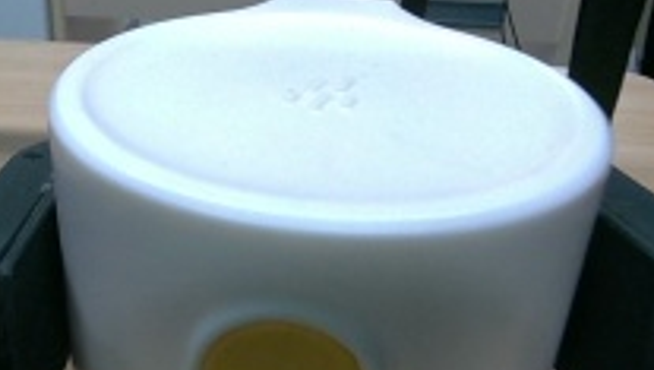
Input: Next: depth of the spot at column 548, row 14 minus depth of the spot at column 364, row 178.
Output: Roughly 144.2 cm farther from the camera.
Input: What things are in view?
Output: white object with yellow spot, dark gripper jaws, wooden surface
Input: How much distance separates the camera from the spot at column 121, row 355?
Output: 6.9 cm.
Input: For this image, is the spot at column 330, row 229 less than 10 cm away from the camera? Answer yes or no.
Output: yes
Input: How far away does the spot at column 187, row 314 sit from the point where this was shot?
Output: Depth: 6.2 cm.
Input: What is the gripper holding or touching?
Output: a white rounded object
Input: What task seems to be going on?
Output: gripping or moving an object
